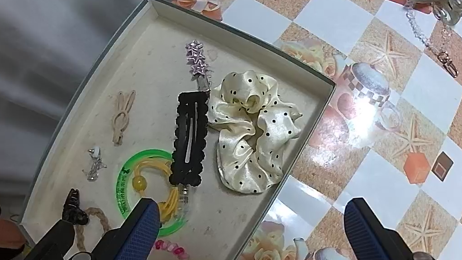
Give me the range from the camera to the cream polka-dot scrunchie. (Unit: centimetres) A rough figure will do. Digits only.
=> 22
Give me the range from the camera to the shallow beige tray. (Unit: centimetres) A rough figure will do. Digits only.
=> 27
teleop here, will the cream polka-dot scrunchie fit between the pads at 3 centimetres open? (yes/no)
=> no
